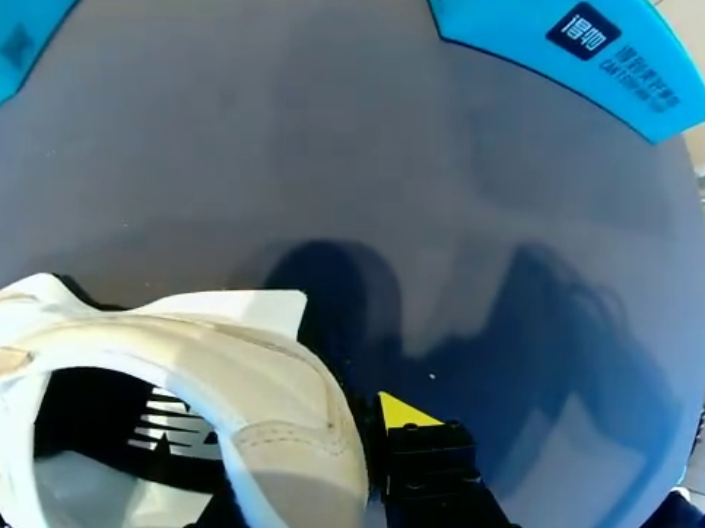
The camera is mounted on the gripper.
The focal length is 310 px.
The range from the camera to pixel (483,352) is 16.4 cm.
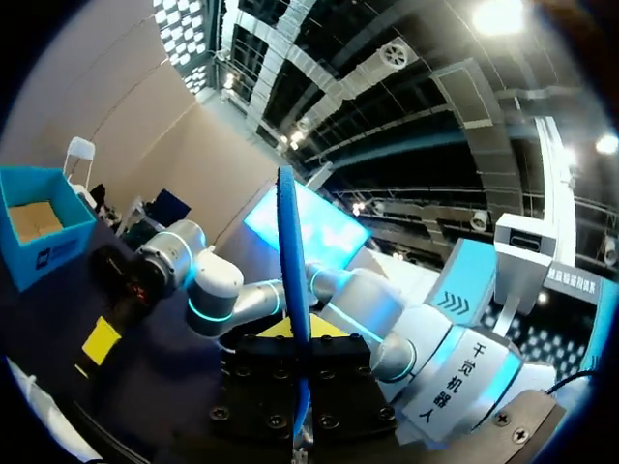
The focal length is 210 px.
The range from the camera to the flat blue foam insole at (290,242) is 8.0 cm.
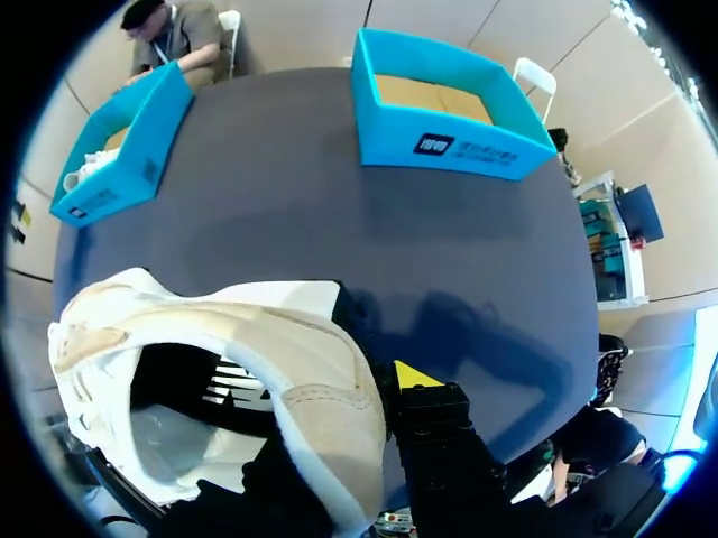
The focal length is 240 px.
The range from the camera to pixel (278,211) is 33.3 cm.
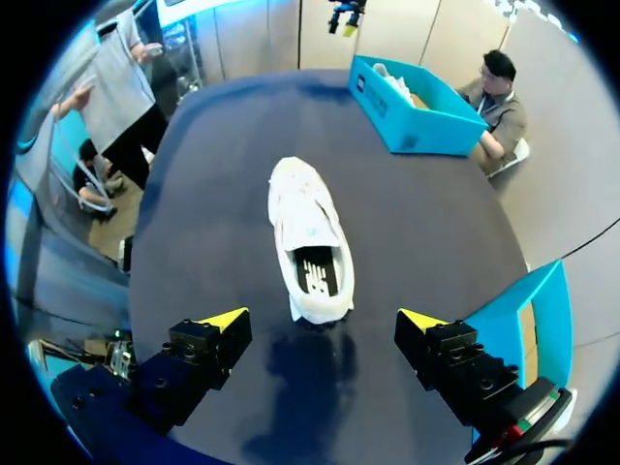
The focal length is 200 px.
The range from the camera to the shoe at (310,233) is 24.1 cm.
